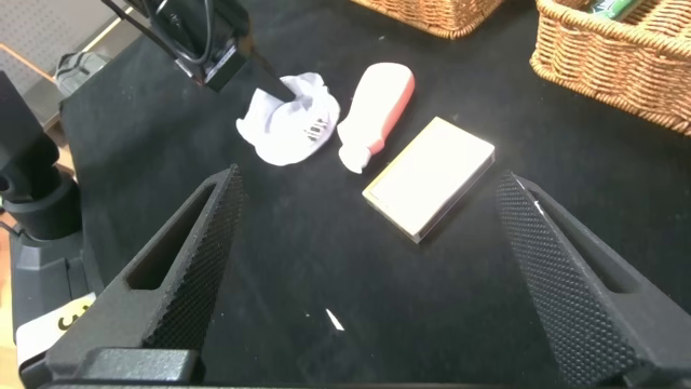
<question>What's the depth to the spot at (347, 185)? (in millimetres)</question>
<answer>331 mm</answer>
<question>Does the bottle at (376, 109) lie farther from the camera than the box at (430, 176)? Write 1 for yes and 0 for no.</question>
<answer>1</answer>
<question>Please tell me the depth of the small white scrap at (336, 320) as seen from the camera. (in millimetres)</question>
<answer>275 mm</answer>
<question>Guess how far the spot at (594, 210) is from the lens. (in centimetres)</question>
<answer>23.9 cm</answer>
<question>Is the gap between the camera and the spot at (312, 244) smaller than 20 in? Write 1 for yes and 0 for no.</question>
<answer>1</answer>
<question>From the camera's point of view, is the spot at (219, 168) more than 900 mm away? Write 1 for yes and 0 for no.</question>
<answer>0</answer>
